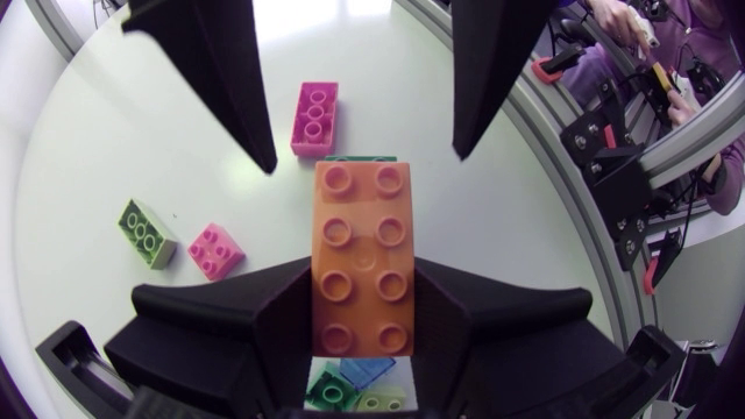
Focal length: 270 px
Q1. Which way, right or left, would the large orange brick at (x=363, y=226) travel in the picture if someone kicked it straight away from the small green brick at (x=148, y=236)?
A1. right

Q2. Hauling the large orange brick at (x=363, y=226) over to the small green brick at (x=148, y=236), which side of the large orange brick at (x=363, y=226) is the leading side, right or left?
A2. left

